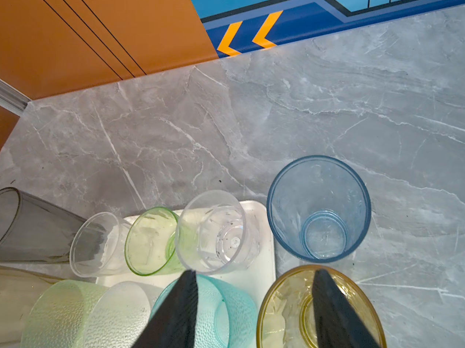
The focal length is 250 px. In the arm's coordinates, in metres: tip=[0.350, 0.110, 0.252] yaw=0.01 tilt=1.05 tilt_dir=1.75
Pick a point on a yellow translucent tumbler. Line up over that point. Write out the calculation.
Yellow translucent tumbler: pixel (288, 318)
Where the gripper would land: (298, 291)
Gap right in the picture ≈ -0.009 m
Gap up in the picture ≈ -0.016 m
Picture right, in the arm's axes = (cos(yaw), sin(yaw)) = (cos(0.01), sin(0.01)) = (1.000, 0.010)
Picture up, in the arm's axes = (-sin(yaw), cos(yaw)) = (-0.010, 1.000)
Move = gap right * picture right + gap up * picture up = -0.009 * (1.000, 0.010) + (-0.016) * (-0.010, 1.000) = (-0.009, -0.016) m
Goal = tip + move = (0.350, 0.110) + (-0.009, -0.016) = (0.341, 0.094) m
Length of the move = sqrt((-0.009)^2 + (-0.016)^2) = 0.018 m
Lined up already (within 0.02 m)? 0.018 < 0.02, so yes
